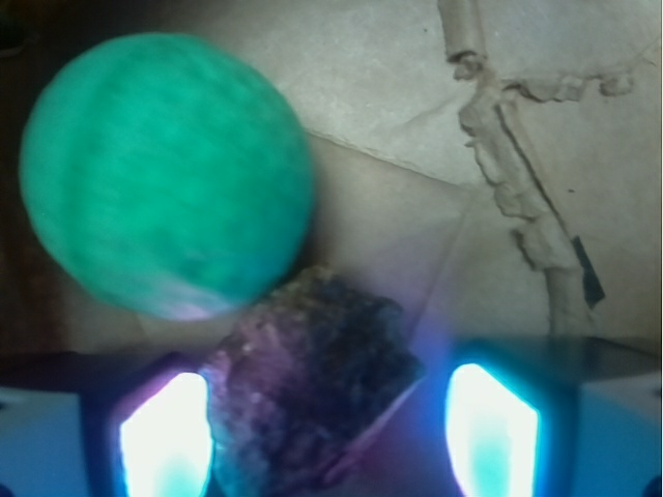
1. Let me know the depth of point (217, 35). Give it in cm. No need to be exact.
7 centimetres
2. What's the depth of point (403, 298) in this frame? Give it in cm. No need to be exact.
7 centimetres
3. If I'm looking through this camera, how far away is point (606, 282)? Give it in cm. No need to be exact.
6 centimetres
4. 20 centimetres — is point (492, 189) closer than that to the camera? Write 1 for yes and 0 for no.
1
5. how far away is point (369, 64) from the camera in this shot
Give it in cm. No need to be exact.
6 centimetres
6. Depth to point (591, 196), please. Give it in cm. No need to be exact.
6 centimetres
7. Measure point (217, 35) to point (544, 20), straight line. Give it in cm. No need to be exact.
6 centimetres
